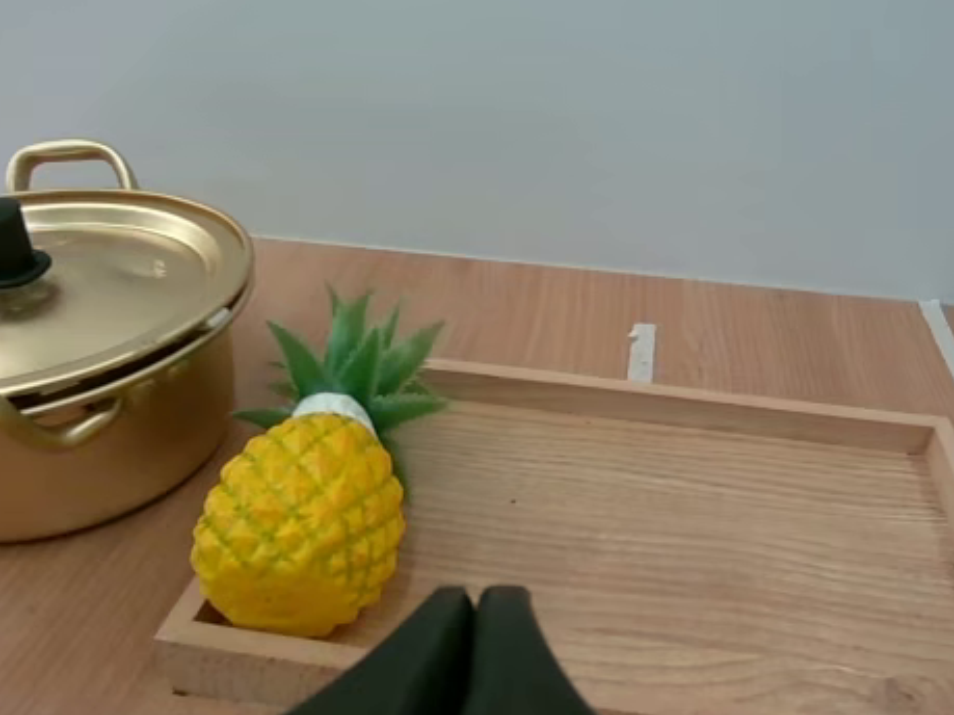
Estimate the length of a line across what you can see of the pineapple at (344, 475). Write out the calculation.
True size ≈ 4.7 cm
Edge pixels: (251, 441), (401, 496)
Size in the image = sqrt((401 - 251)^2 + (496 - 441)^2) = 160 px
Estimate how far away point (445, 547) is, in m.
0.285
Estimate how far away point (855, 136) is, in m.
0.422
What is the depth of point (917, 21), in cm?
38.7
